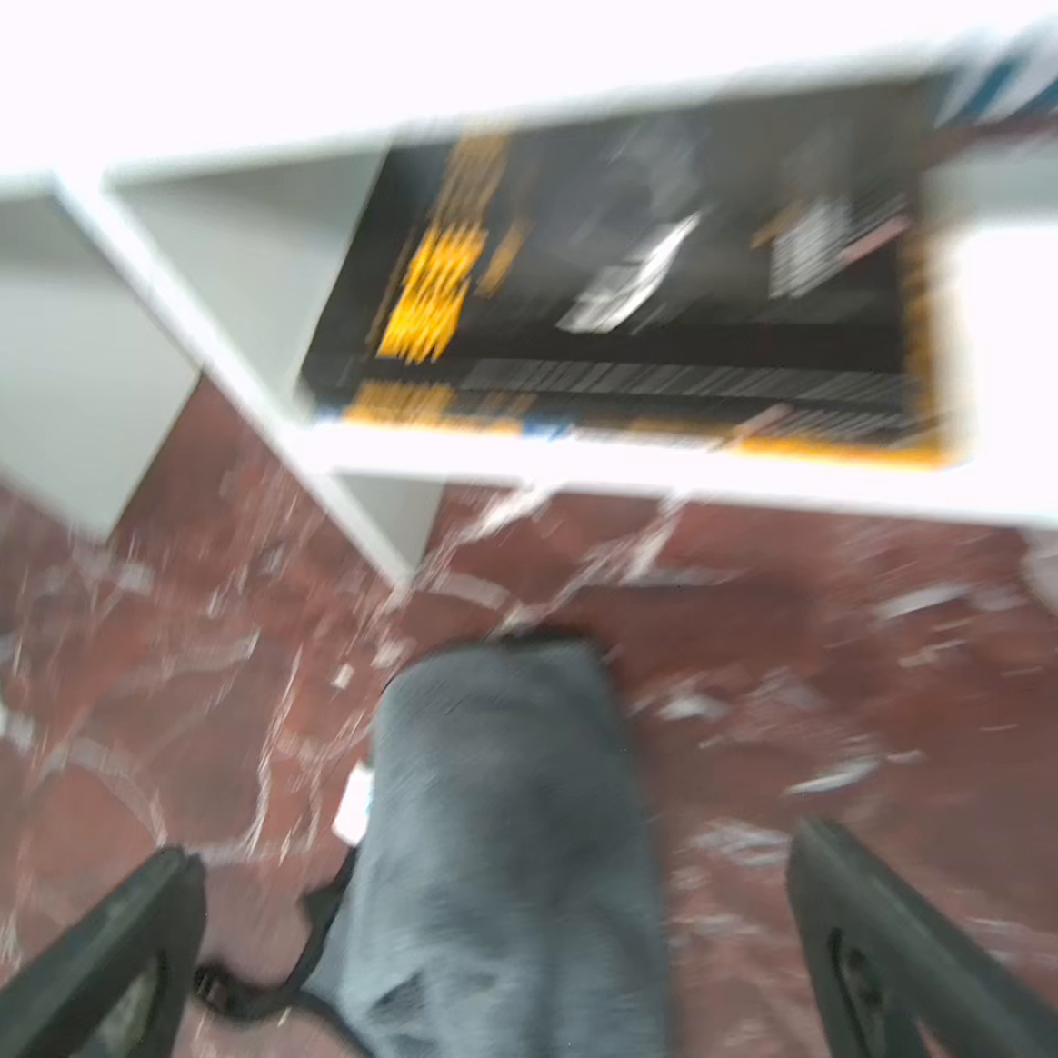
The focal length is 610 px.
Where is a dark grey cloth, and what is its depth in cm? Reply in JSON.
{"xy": [494, 950], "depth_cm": 18.7}
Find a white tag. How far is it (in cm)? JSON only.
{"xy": [343, 821], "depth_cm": 30.1}
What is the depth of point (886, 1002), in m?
0.078
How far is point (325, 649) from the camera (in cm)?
35.3
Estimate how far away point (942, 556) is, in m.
0.290
